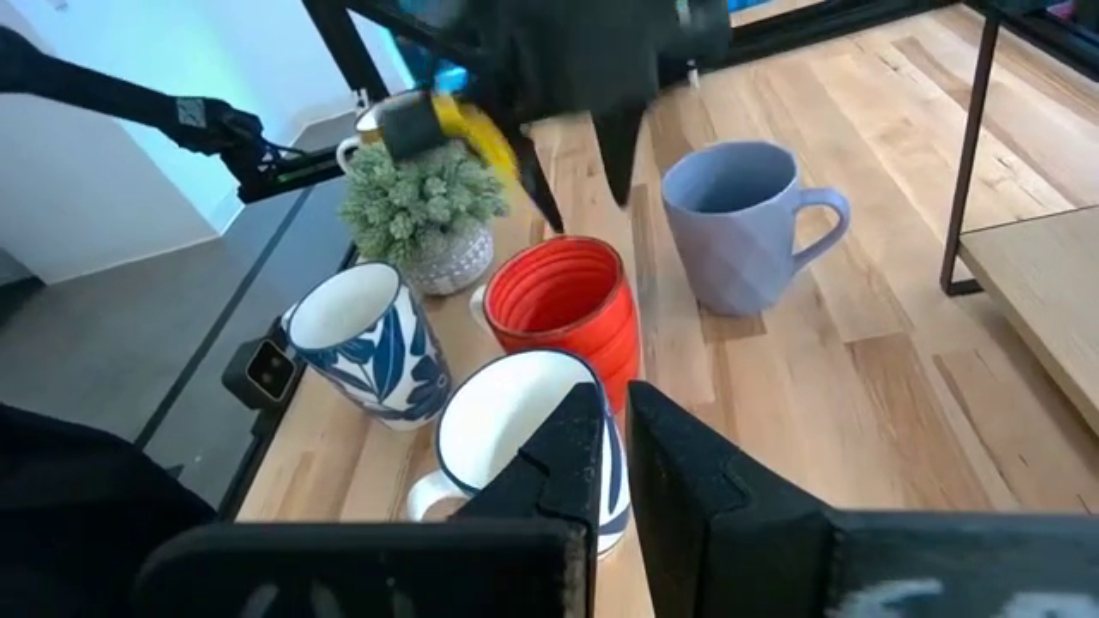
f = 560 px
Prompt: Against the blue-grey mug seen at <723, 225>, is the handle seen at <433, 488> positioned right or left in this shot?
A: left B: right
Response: A: left

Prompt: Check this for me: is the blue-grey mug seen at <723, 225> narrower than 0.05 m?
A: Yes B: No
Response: B: No

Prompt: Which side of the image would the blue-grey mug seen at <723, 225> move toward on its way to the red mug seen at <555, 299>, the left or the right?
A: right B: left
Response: B: left

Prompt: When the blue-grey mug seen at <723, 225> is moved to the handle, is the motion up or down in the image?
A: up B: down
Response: B: down

